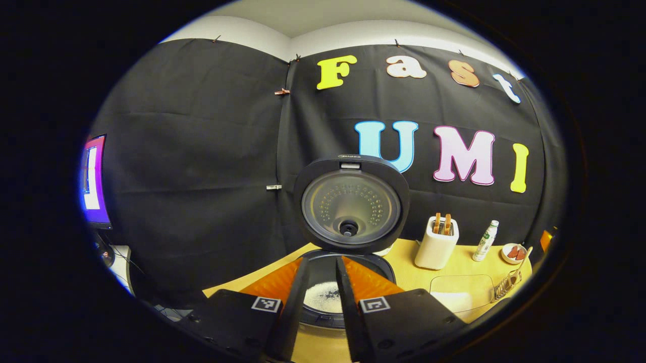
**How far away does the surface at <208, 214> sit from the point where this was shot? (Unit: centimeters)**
Somewhere near 63.9 cm.

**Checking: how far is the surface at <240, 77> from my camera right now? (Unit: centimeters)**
I'd say 65.6 cm.

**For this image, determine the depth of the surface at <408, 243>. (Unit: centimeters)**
About 63.5 cm.

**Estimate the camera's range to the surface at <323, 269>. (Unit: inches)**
Roughly 13.8 in from the viewpoint.

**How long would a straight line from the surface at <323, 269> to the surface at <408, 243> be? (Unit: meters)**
approx 0.498 m

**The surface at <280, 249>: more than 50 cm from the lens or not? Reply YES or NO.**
YES

